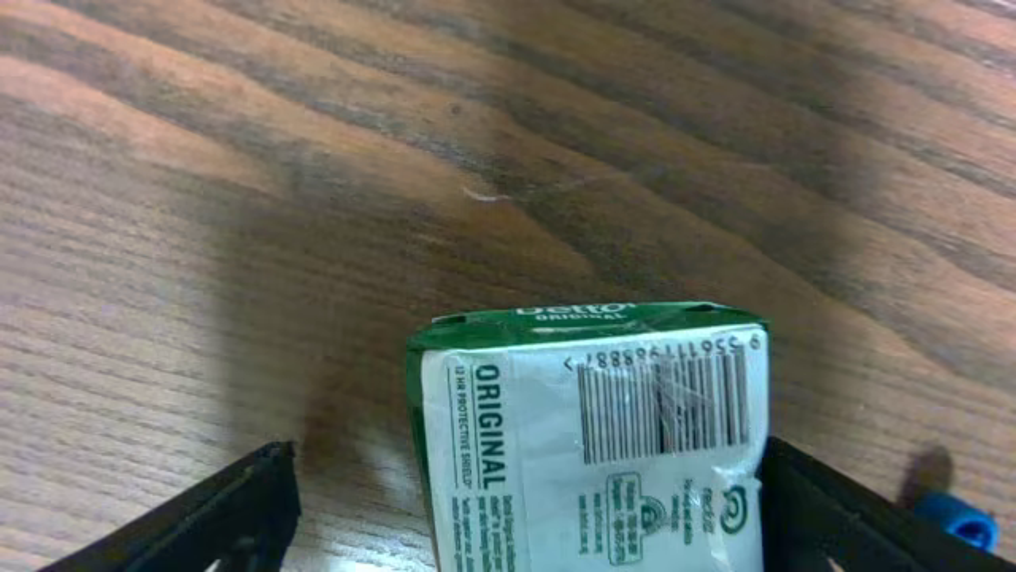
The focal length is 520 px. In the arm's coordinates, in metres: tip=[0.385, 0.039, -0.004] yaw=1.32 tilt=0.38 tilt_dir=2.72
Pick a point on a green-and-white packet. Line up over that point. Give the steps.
Green-and-white packet: at (596, 431)
Where the gripper would land: (506, 469)
Gap right in the image ≈ 0.011 m
Gap up in the image ≈ 0.016 m
Image right, in the arm's axes = (cos(yaw), sin(yaw)) = (cos(1.32), sin(1.32)) = (0.248, 0.969)
Image up, in the arm's axes = (-sin(yaw), cos(yaw)) = (-0.969, 0.248)
Move = gap right × image right + gap up × image up = 0.011 × (0.248, 0.969) + 0.016 × (-0.969, 0.248) = (-0.013, 0.015) m
Target = tip + move = (0.385, 0.039) + (-0.013, 0.015) = (0.372, 0.054) m
Distance to move = √((-0.013)² + 0.015²) = 0.01985 m
Lined up already (within 0.02 m)? 0.01985 < 0.02, so yes
